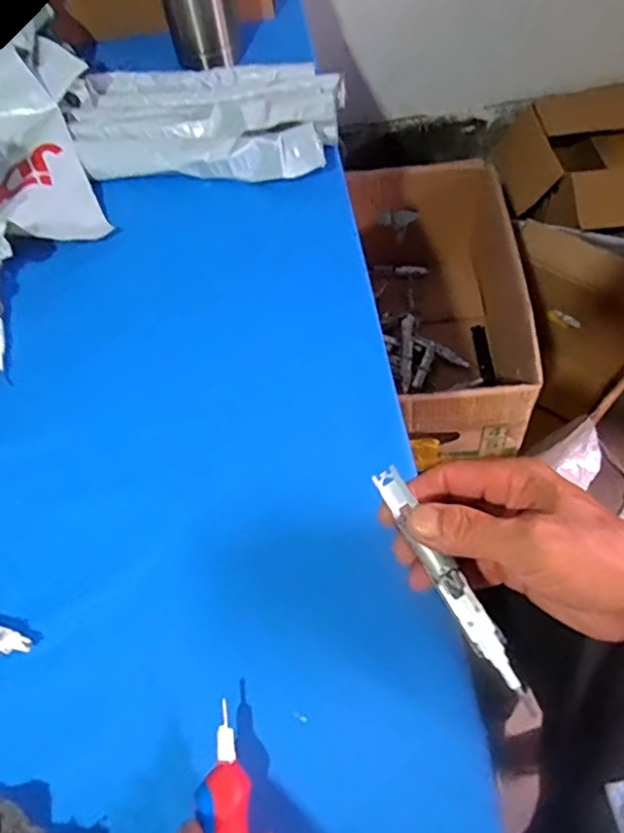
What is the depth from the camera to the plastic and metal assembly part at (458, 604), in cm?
32.8
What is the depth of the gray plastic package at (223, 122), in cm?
60.9
